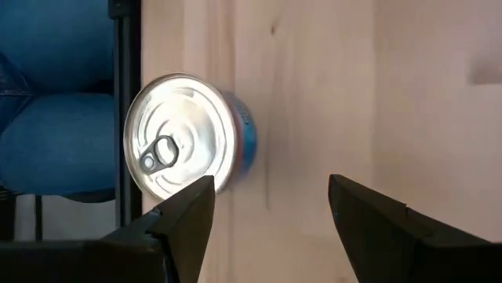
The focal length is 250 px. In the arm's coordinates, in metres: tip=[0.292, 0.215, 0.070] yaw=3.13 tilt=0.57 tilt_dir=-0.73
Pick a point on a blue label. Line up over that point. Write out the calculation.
Blue label: at (248, 138)
Going straight down, the gripper lands at: (309, 169)
Offset right in the image ≈ -0.034 m
Offset up in the image ≈ 0.021 m
Image right, in the arm's axes = (cos(yaw), sin(yaw)) = (cos(3.13), sin(3.13)) = (-1.000, 0.012)
Image up, in the arm's axes = (-sin(yaw), cos(yaw)) = (-0.012, -1.000)
Move = offset right × image right + offset up × image up = -0.034 × (-1.000, 0.012) + 0.021 × (-0.012, -1.000) = (0.034, -0.021) m
Goal = tip + move = (0.292, 0.215) + (0.034, -0.021) = (0.326, 0.194) m
Length of the move = √(0.034² + (-0.021)²) = 0.040 m
Lined up before the move (within 0.02 m)? 0.040 ≥ 0.02, so no
